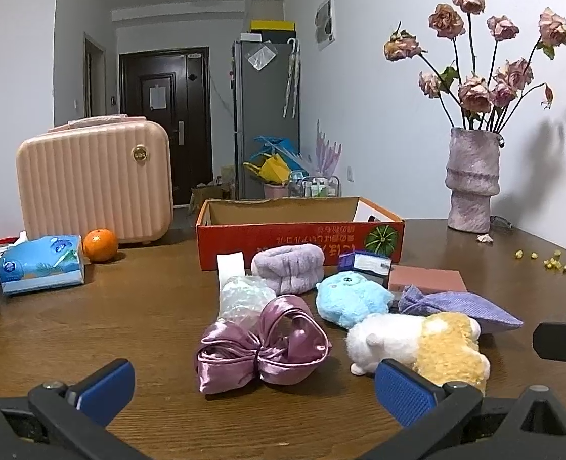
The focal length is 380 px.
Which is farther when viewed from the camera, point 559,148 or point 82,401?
point 559,148

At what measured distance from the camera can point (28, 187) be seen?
596 mm

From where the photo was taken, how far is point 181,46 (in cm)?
439.9

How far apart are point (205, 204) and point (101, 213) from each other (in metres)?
0.20

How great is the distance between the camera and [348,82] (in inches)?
82.36

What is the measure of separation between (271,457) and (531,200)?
93.7 cm

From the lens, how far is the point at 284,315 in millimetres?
281

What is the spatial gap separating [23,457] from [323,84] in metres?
2.71

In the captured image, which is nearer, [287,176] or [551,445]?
[551,445]

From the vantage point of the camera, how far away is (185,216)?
4297mm

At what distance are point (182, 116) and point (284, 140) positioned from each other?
233.1 cm

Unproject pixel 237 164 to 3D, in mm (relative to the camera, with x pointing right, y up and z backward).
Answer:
(-394, 583, -3324)

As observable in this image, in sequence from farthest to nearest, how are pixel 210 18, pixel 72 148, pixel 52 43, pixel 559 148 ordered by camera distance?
pixel 210 18, pixel 52 43, pixel 559 148, pixel 72 148

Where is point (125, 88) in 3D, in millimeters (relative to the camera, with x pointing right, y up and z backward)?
(-1998, 1888, -4397)

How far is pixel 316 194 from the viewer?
7.236 feet

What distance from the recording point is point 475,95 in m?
0.61

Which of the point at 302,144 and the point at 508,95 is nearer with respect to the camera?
the point at 508,95

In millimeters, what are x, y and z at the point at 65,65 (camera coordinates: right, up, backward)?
(-1739, 1409, -2532)

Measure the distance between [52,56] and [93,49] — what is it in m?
1.27

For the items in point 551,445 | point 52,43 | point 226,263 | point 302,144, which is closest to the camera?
point 551,445

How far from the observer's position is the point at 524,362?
0.32 metres

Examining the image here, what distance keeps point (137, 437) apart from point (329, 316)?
0.755 ft

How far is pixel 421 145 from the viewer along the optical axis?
55.30 inches
